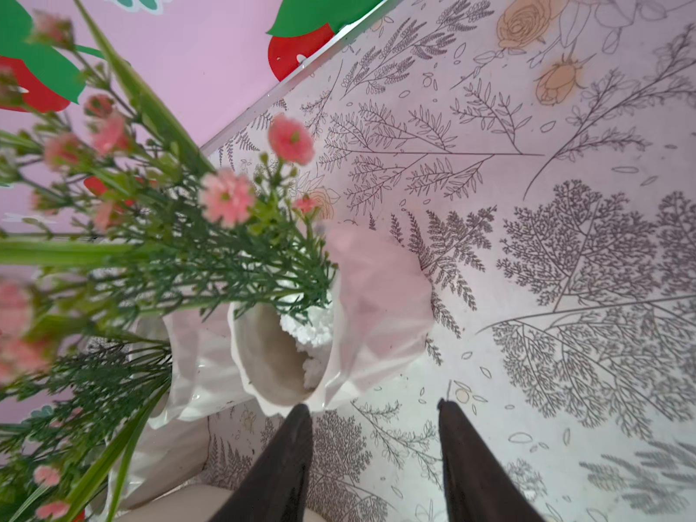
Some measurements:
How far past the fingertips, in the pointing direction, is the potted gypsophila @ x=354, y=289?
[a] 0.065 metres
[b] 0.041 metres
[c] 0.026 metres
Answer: b
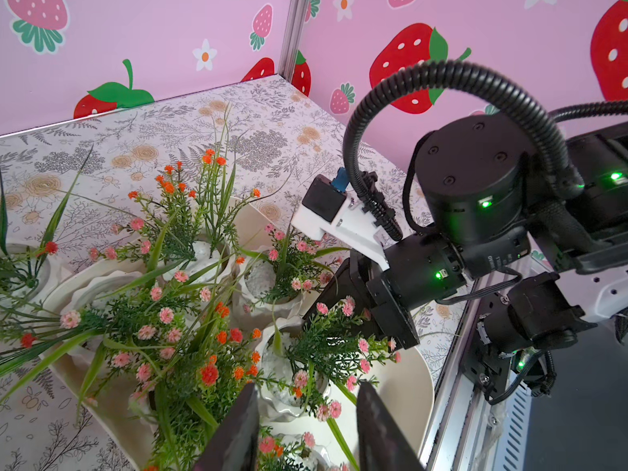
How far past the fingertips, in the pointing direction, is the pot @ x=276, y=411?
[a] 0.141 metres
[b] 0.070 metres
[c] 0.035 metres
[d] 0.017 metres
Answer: b
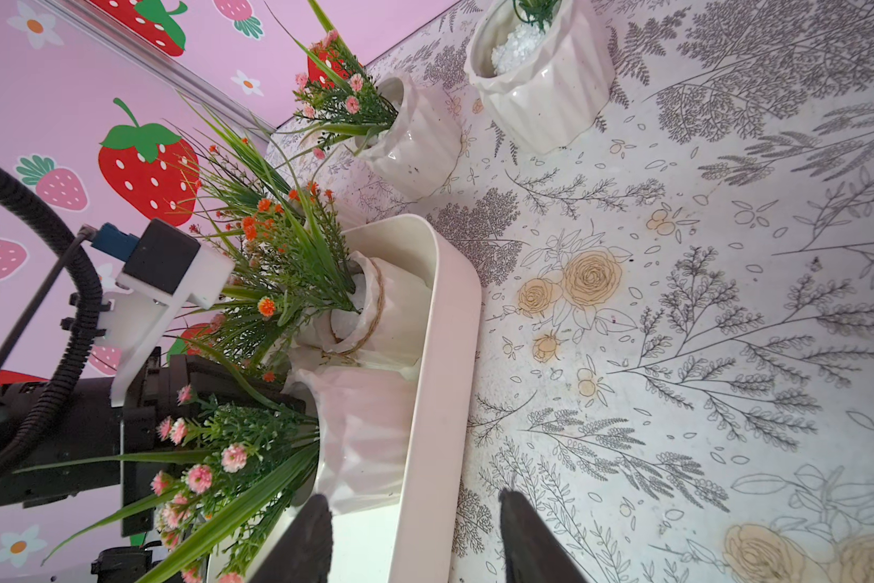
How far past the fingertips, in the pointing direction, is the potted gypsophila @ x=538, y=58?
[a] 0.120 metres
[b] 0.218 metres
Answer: b
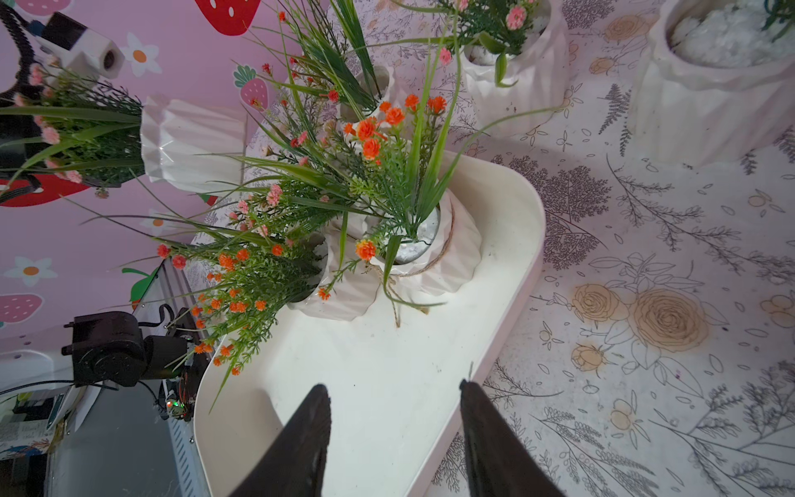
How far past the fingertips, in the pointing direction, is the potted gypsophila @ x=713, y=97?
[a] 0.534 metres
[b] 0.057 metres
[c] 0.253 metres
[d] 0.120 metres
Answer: d
